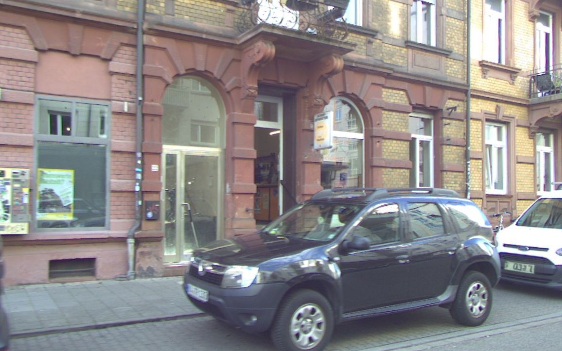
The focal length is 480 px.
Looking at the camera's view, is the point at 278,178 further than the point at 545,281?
Yes

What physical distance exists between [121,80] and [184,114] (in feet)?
12.4

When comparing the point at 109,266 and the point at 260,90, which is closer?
the point at 109,266

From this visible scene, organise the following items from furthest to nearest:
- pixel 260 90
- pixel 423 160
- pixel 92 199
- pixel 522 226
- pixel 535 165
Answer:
1. pixel 535 165
2. pixel 423 160
3. pixel 260 90
4. pixel 522 226
5. pixel 92 199

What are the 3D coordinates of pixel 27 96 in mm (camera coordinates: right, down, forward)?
(-4186, -1258, 7541)

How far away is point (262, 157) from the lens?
637 inches

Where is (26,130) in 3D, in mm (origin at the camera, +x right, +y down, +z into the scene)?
(-4225, -728, 7560)

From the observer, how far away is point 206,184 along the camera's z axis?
11.0 m

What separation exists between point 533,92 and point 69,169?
1446 cm

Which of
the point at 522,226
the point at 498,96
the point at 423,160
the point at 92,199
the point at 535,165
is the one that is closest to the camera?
the point at 92,199

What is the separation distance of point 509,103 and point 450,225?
1061 cm

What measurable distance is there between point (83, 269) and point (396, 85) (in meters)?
8.71

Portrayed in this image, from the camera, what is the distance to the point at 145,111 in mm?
8690

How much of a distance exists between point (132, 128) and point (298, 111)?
12.5 feet

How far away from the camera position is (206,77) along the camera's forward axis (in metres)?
9.81

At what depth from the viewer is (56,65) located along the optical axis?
7.98 m

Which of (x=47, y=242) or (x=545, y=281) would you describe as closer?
(x=47, y=242)

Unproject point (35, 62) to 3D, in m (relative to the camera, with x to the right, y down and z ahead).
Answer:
(-4.15, -1.84, 7.74)

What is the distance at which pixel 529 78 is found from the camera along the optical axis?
15.7 metres

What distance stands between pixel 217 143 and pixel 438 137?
667cm

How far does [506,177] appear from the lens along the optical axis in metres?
15.2

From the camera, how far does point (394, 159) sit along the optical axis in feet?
40.8

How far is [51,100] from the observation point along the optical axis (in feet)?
27.7
